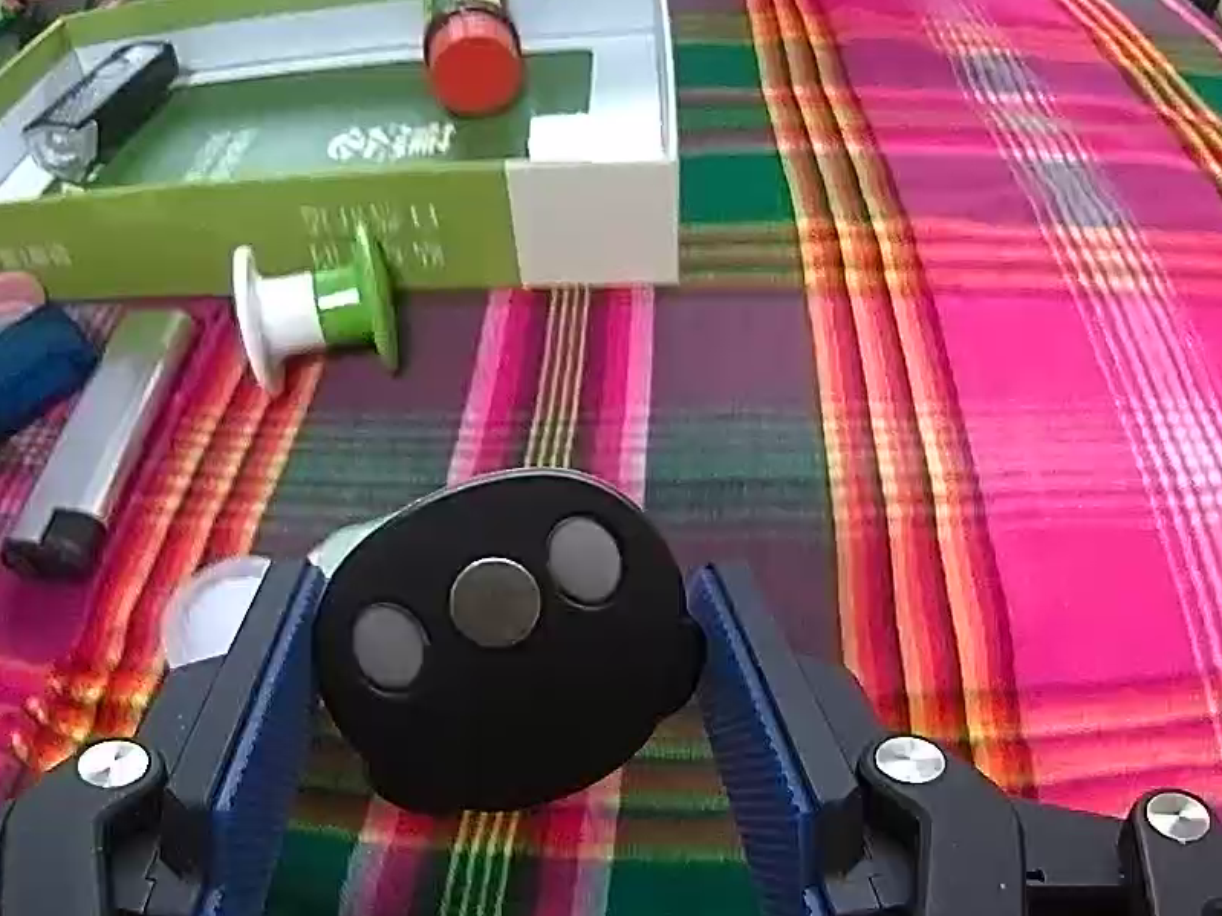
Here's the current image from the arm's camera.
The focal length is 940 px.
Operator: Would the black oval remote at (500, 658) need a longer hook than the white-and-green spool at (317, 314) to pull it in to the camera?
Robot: No
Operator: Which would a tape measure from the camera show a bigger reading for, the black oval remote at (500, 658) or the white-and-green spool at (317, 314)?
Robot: The white-and-green spool
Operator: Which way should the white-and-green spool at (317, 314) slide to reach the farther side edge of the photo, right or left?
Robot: Right
